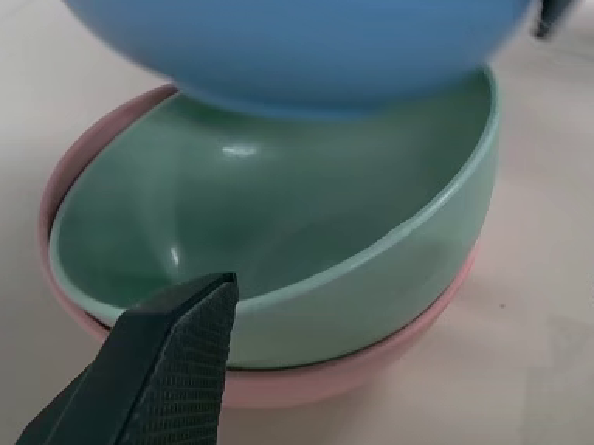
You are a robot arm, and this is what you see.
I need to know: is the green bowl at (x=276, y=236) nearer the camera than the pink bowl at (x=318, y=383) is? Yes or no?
no

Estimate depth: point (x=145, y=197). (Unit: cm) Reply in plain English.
The scene depth at point (x=145, y=197) is 22.2 cm.

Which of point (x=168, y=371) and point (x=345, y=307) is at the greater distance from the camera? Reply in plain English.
Out of point (x=168, y=371) and point (x=345, y=307), the one further from the camera is point (x=345, y=307).

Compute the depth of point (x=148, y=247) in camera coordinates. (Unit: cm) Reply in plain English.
From the lens, point (x=148, y=247) is about 21.5 cm away.

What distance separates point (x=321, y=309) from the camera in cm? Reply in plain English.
Along the camera's viewing axis, point (x=321, y=309) is 12.9 cm out.

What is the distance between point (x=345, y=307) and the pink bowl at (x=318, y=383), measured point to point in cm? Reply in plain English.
Going straight from point (x=345, y=307) to the pink bowl at (x=318, y=383) covers 3.3 cm.

